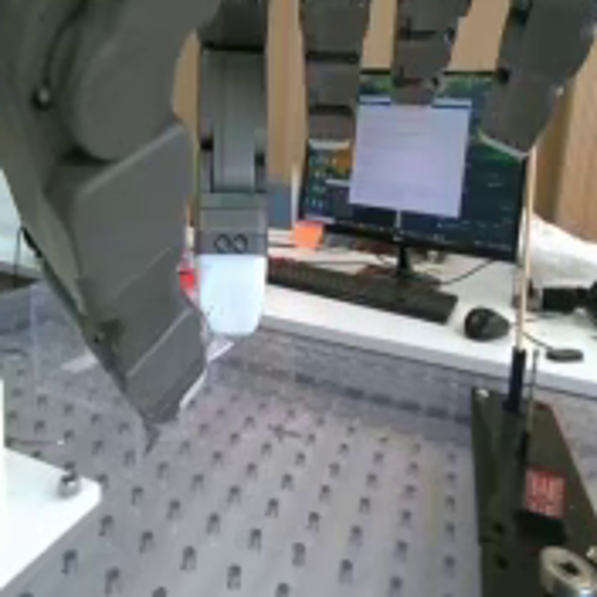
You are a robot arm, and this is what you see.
Q: Looking at this photo, what's the depth of the monitor at (500, 201)? Report lengths in centimetres.
A: 103.4 centimetres
Q: Which is further off, point (490, 39) or point (357, 252)?
A: point (490, 39)
Q: Tell me how far into the scene point (374, 89) sits, measured from the camera. Report lengths in centimetres.
A: 116.3 centimetres
Q: Looking at this photo, is point (76, 561) or point (429, 466) farther from where the picture was taken?
A: point (429, 466)
